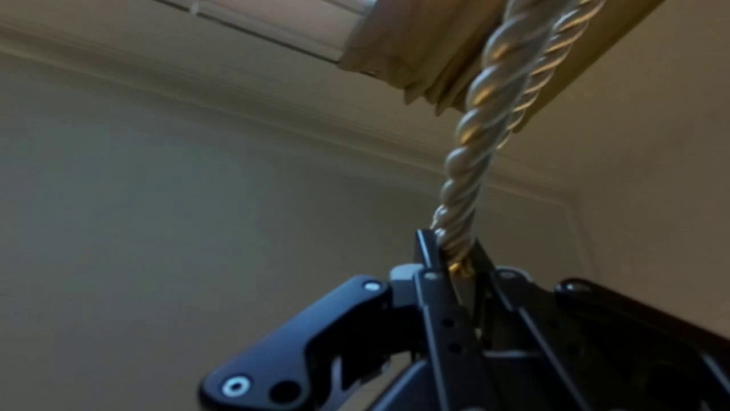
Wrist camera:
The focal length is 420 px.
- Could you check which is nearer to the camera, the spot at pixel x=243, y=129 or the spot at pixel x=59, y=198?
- The spot at pixel x=59, y=198
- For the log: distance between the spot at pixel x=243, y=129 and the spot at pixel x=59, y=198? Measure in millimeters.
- About 547 millimeters
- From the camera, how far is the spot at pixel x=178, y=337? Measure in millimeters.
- About 1006 millimeters
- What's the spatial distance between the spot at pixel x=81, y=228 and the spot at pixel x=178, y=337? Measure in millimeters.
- About 358 millimeters
